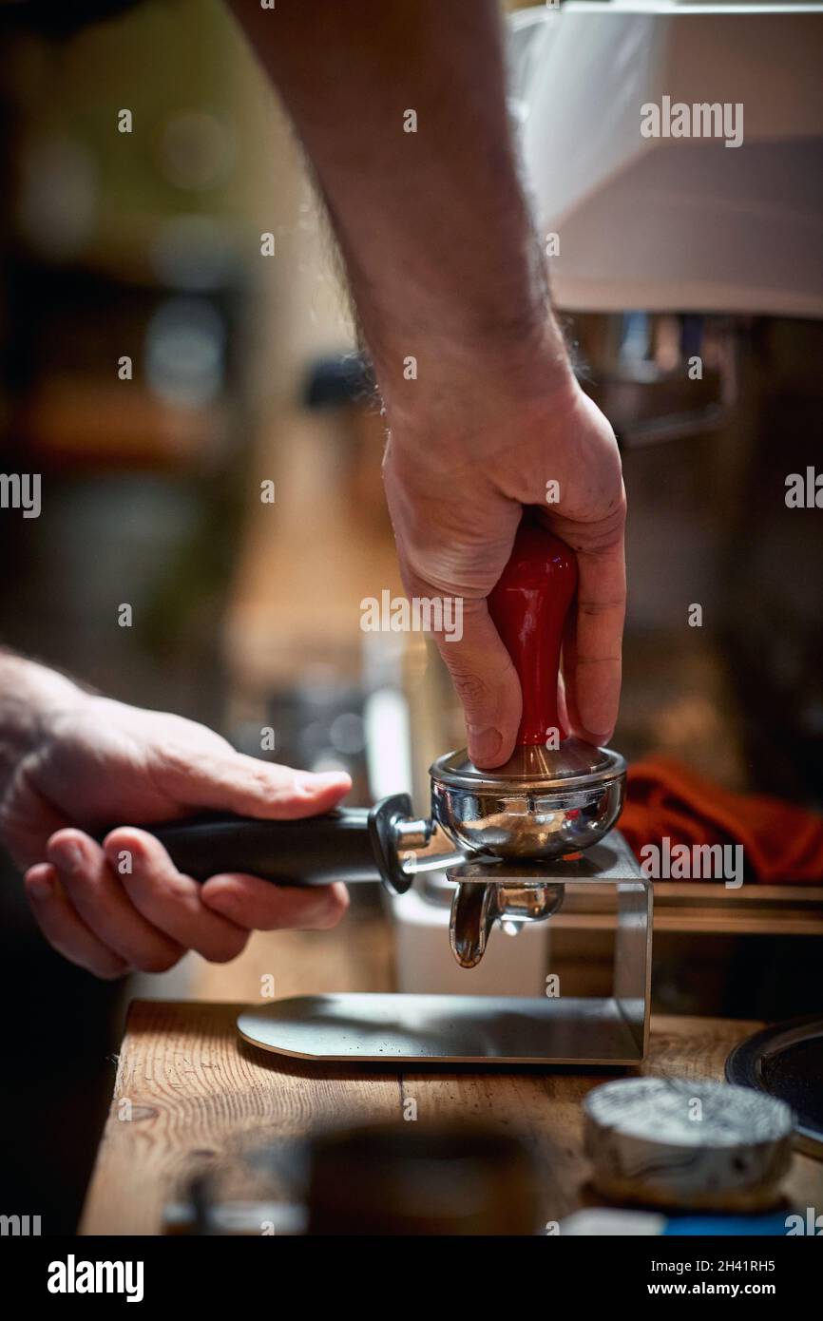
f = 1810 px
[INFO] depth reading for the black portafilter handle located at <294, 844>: 669 millimetres
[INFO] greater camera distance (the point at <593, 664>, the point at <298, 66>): The point at <593, 664>
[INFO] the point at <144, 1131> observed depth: 577 millimetres
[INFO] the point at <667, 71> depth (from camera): 680 millimetres
